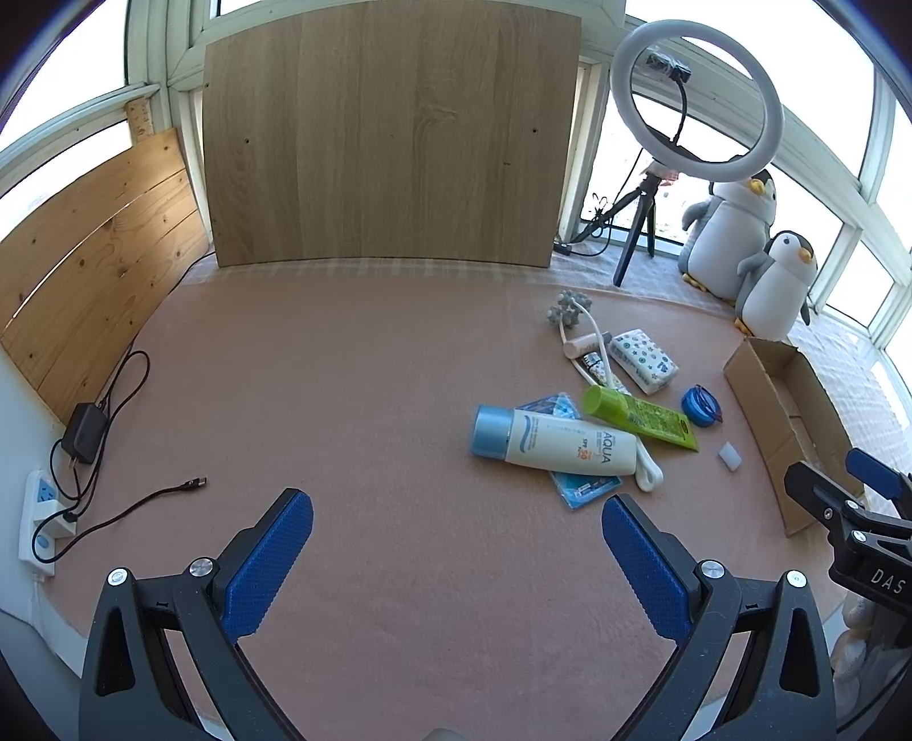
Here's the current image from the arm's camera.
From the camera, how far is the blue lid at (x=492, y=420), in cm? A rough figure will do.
About 28 centimeters from the camera.
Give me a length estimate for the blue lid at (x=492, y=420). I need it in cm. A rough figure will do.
It's about 4 centimeters long.
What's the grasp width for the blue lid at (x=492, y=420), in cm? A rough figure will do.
It measures about 3 centimeters.
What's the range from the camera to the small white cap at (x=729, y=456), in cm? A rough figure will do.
29 centimeters, roughly.
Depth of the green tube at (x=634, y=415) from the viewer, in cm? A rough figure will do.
Estimated at 28 centimeters.
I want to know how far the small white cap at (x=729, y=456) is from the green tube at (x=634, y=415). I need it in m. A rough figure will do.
I get 0.15 meters.
